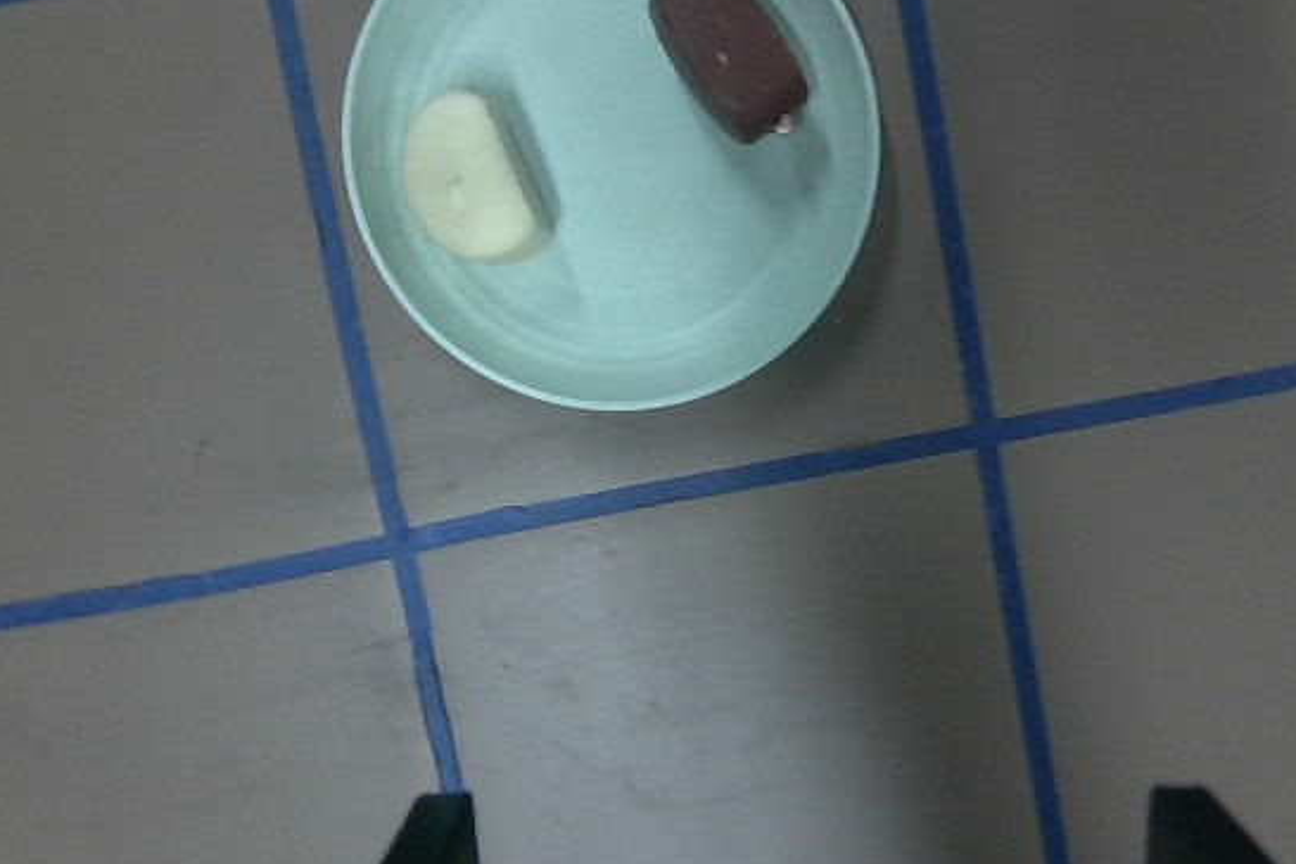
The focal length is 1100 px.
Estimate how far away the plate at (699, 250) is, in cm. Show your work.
True size ≈ 19.9 cm
Edges: (342, 137), (879, 137)
Size in pixels = 879 - 342 = 537 px
Depth = focal length * true size / size in pixels = 1100 * 19.9 / 537 = 40.8 cm
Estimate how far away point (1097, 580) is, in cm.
45.1
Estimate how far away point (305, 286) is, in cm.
43.8
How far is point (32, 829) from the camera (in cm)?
45.4
